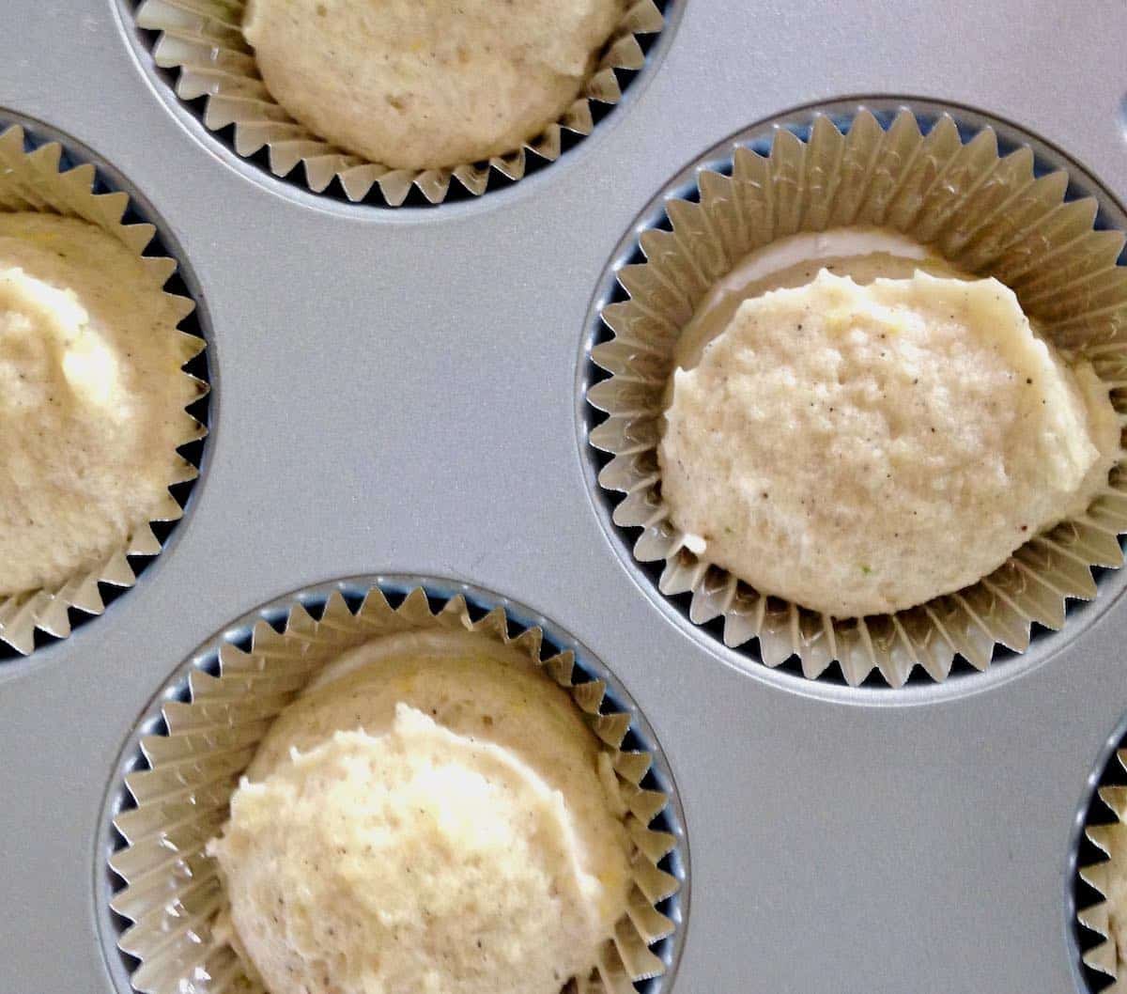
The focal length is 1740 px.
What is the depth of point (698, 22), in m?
0.205
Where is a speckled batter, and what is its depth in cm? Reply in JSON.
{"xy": [879, 440], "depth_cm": 20.2}
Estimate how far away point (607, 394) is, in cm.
20.9
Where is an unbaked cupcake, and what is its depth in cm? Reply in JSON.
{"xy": [394, 817], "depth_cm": 19.7}
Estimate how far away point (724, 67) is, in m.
0.205
